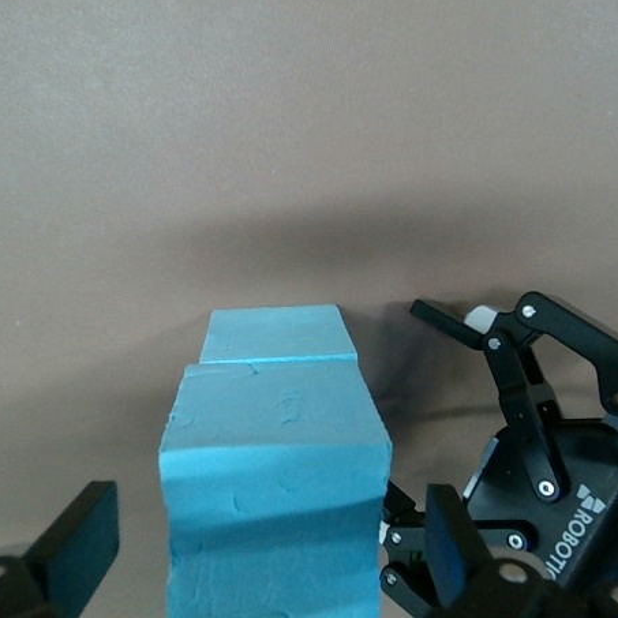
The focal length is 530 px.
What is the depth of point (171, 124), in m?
0.224
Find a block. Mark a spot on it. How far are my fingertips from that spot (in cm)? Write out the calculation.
Where the fingertips would meet: at (273, 496), depth ≈ 16.4 cm
Block: at (277, 444), depth ≈ 13.1 cm
Forward = object depth − fingertip depth = 13.1 − 16.4 = -3.3 cm
Right of the fingertips ≈ 0.3 cm
Down from the fingertips ≈ -2.6 cm
Straight-line distance = √(forward² + right² + down²) = √((-3.3)² + 0.3² + (-2.6)²) = 4.2 cm
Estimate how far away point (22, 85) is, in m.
0.213
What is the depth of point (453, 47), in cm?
22.8
